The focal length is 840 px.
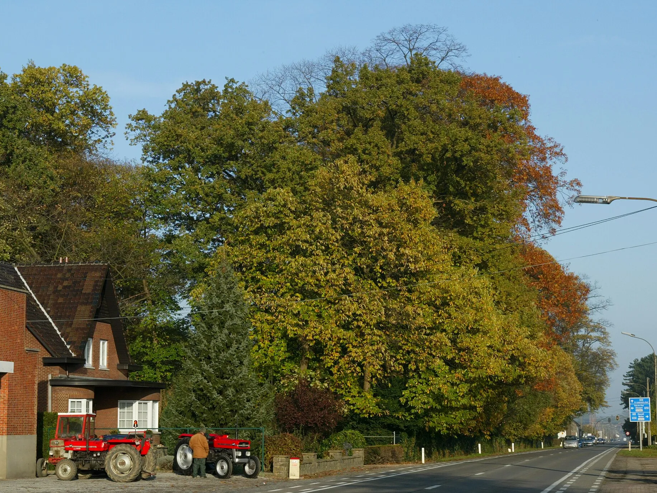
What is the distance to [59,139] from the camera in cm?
5523

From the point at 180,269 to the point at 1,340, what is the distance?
20.6 metres

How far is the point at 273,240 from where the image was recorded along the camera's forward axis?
39792 millimetres

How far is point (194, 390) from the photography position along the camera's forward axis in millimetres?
34768

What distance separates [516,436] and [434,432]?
29491 mm

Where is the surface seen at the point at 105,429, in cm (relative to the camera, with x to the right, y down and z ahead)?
(-755, 620, 2855)

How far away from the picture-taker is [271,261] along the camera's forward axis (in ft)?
135

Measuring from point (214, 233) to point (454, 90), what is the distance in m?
14.7

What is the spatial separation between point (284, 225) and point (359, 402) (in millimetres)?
9291

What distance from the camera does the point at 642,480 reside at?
29.4m

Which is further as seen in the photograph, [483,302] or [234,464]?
[483,302]

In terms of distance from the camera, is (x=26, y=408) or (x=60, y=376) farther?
(x=60, y=376)

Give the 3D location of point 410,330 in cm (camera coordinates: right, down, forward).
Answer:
(377, 390, 3903)

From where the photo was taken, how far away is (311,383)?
3896 cm

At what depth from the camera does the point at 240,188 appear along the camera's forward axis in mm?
45868

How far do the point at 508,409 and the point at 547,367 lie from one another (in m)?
12.7

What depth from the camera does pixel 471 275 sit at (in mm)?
41278

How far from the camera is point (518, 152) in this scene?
144 feet

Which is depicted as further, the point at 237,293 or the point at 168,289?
the point at 168,289

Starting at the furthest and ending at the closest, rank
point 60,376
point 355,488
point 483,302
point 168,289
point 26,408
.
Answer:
1. point 168,289
2. point 483,302
3. point 60,376
4. point 26,408
5. point 355,488

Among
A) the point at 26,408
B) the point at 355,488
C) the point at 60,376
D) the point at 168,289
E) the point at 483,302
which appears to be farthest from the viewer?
the point at 168,289

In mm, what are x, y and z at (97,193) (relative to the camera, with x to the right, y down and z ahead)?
(-14361, -3295, 52320)

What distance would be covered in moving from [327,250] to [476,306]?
297 inches
